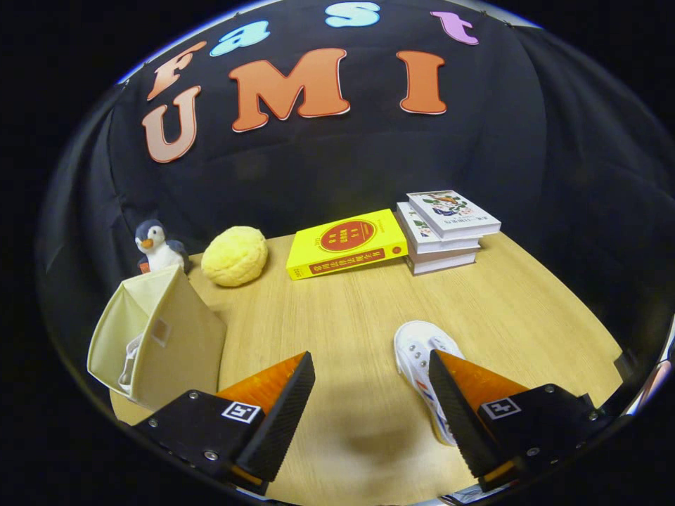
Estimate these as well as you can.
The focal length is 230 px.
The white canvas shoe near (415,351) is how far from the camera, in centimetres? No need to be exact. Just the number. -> 25
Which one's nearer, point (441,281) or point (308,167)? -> point (441,281)
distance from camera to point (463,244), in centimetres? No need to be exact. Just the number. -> 44
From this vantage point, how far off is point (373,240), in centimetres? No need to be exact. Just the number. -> 48
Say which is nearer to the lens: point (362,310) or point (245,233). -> point (362,310)
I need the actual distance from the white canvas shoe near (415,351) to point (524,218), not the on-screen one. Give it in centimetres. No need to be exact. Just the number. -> 88
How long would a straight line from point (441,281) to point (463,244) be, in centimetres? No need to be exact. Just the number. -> 11
